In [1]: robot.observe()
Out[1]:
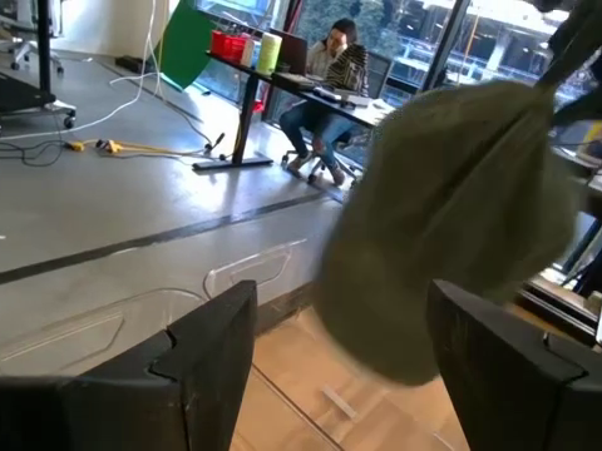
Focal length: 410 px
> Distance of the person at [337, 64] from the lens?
~2.59 m
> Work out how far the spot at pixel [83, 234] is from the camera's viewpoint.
~1.99 m
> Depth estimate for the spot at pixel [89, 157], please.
~2.75 m
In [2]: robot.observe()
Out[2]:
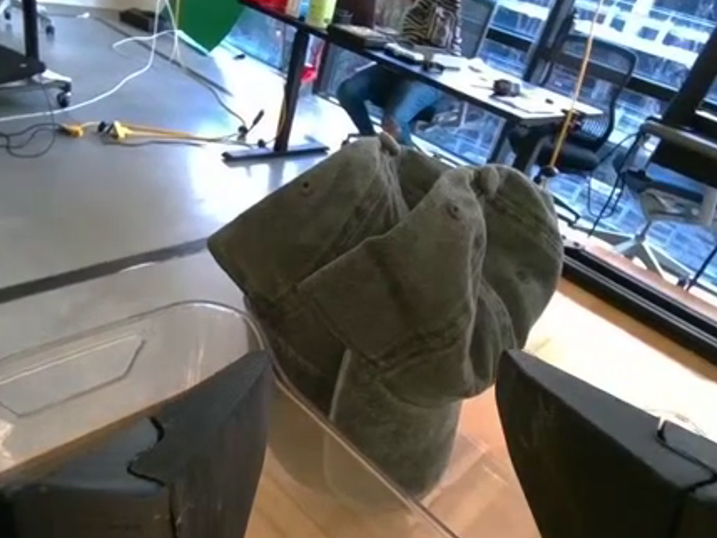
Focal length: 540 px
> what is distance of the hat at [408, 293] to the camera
~0.25 m
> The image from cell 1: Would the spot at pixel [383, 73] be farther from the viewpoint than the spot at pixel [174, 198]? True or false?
true
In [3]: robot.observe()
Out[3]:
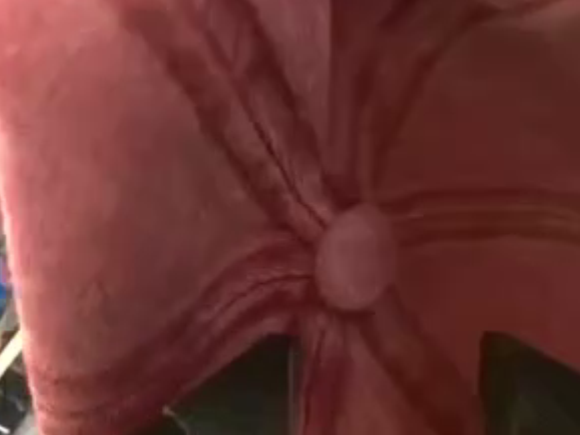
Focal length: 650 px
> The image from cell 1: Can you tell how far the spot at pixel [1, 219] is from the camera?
~1.91 m
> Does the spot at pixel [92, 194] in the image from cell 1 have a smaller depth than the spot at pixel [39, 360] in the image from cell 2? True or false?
false
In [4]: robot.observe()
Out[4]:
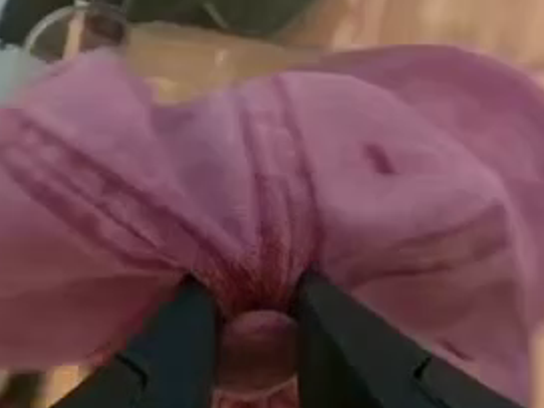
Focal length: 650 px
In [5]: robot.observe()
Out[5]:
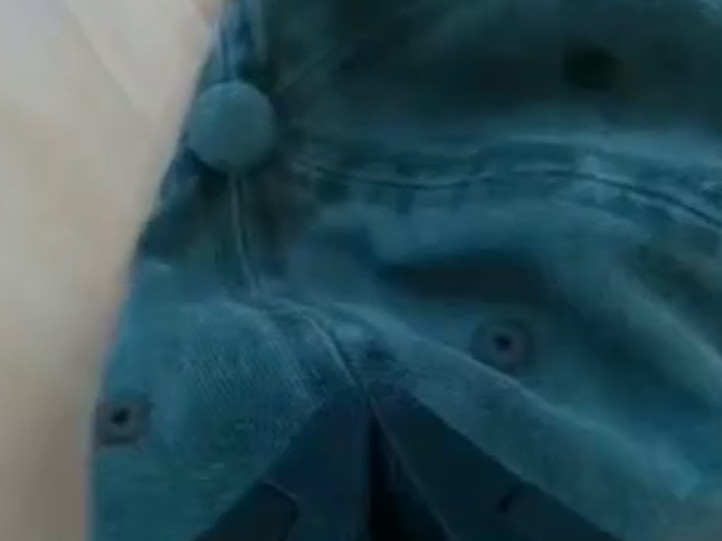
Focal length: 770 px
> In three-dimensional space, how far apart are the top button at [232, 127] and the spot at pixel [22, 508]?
~0.08 m
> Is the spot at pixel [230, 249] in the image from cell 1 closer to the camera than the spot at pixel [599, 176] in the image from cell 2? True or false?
true
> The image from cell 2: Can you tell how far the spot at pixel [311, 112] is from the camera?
~3.79 m
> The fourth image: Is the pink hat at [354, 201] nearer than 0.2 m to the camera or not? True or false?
true
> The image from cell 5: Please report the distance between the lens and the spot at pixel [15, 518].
~0.13 m
